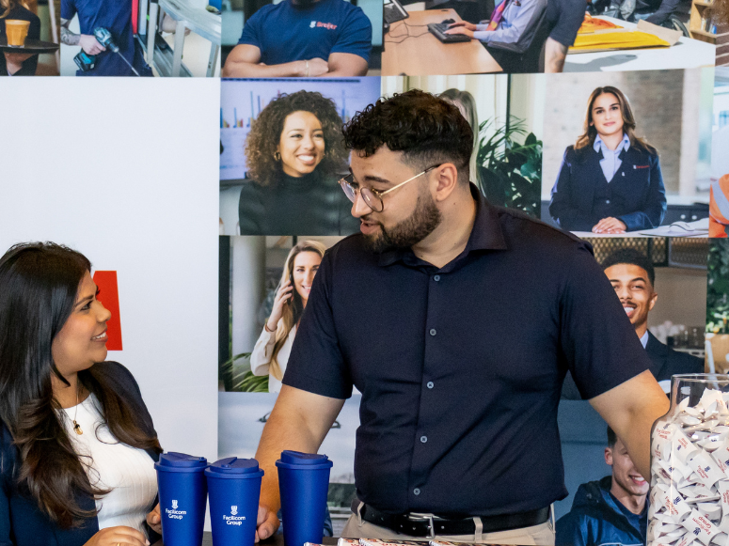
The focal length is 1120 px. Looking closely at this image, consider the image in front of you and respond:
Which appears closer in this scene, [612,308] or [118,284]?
[612,308]

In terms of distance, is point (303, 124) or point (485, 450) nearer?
point (485, 450)

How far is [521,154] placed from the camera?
329 centimetres

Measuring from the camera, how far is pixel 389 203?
2268 mm

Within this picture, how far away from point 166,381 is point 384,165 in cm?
117

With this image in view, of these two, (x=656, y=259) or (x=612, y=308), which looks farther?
(x=656, y=259)

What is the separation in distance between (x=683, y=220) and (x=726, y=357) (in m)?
0.41

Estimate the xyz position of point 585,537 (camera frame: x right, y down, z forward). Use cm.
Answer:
(64, 77, 336)

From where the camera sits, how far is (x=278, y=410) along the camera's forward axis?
7.83ft

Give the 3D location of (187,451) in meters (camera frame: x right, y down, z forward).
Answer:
(-0.50, 0.51, 3.15)

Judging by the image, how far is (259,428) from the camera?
3.39m

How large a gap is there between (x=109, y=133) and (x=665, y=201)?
1581 millimetres

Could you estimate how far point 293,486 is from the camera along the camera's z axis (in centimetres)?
166

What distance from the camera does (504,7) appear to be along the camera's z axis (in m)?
3.28

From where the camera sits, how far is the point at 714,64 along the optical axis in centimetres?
324

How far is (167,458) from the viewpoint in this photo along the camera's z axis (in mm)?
1639

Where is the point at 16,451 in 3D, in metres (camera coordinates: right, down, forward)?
(-0.63, 0.32, 1.97)

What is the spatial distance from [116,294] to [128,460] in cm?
101

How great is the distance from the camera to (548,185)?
10.8 feet

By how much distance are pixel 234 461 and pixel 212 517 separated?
9 cm

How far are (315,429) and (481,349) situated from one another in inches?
16.1
